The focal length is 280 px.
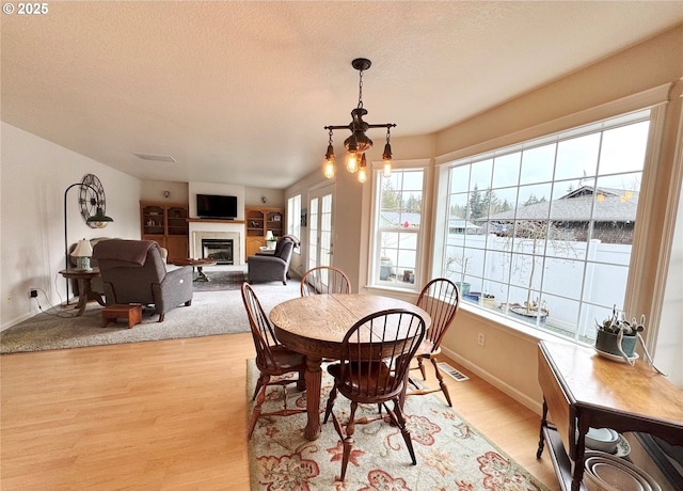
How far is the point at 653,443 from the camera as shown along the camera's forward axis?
1.35 m

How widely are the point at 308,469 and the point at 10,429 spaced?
6.34ft

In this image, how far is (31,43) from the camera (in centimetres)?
169

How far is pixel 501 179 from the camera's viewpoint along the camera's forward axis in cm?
252

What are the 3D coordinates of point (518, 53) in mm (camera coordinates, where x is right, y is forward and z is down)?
(1084, 1691, -1176)

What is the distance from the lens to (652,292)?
5.00 feet

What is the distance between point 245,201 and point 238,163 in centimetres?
370

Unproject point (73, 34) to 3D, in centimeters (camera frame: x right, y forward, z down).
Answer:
(-157, 161, -123)

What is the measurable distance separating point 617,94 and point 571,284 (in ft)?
4.09

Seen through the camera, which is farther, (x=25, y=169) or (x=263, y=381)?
(x=25, y=169)

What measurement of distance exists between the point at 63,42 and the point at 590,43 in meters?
3.12

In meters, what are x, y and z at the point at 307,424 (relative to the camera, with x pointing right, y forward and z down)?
(-0.21, 1.75, 1.14)

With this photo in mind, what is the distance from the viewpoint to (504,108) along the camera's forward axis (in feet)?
7.82

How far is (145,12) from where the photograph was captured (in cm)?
143

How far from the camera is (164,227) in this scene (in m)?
7.98

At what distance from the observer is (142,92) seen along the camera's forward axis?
7.69 feet

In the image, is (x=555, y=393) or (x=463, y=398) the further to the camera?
(x=463, y=398)

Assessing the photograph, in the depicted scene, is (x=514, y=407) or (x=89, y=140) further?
(x=89, y=140)

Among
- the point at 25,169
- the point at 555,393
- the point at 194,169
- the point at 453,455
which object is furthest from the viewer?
the point at 194,169

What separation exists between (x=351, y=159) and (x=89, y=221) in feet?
14.9

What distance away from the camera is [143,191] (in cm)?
785

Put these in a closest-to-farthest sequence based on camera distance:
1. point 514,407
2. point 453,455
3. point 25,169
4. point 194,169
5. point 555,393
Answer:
point 555,393 → point 453,455 → point 514,407 → point 25,169 → point 194,169

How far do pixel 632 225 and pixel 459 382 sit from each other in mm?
1708
